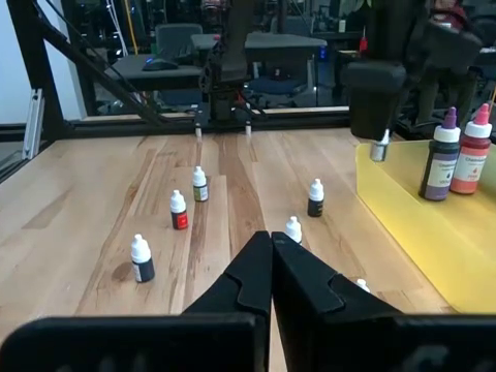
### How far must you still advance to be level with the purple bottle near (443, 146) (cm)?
about 31.6 centimetres

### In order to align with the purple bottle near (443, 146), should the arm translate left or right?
right

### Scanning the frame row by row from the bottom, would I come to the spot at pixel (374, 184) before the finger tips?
no

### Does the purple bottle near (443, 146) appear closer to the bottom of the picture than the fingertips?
no

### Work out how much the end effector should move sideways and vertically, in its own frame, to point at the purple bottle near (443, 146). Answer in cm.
right: 24.8 centimetres; down: 4.3 centimetres

